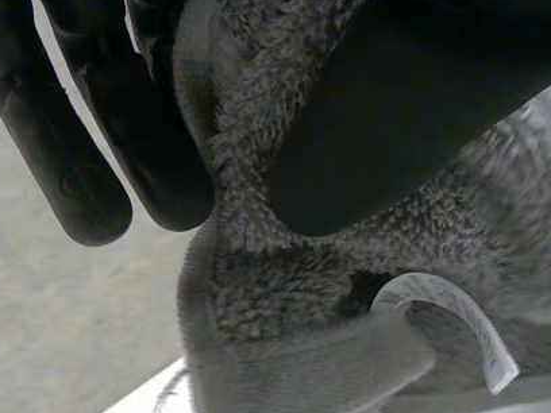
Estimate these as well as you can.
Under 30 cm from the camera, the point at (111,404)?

no

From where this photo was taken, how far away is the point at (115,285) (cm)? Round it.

65 cm, roughly.

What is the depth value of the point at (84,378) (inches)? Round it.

I'd estimate 25 in.

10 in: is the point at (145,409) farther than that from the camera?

yes

